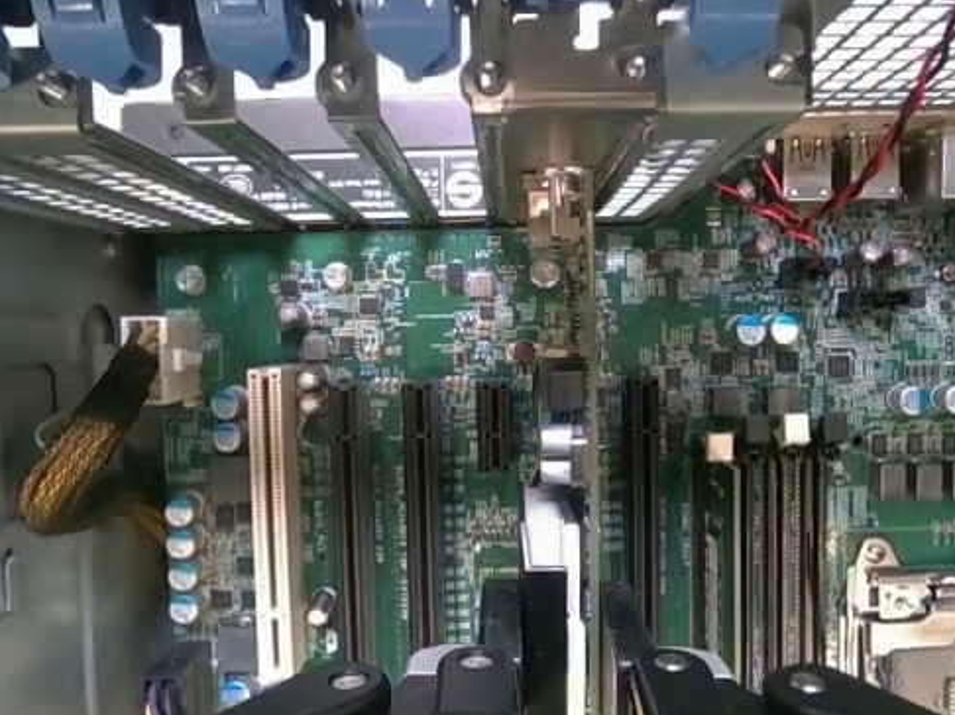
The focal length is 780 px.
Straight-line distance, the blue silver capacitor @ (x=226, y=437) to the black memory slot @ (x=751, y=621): 16 cm.
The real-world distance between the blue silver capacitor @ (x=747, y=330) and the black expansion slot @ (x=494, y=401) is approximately 7 cm.
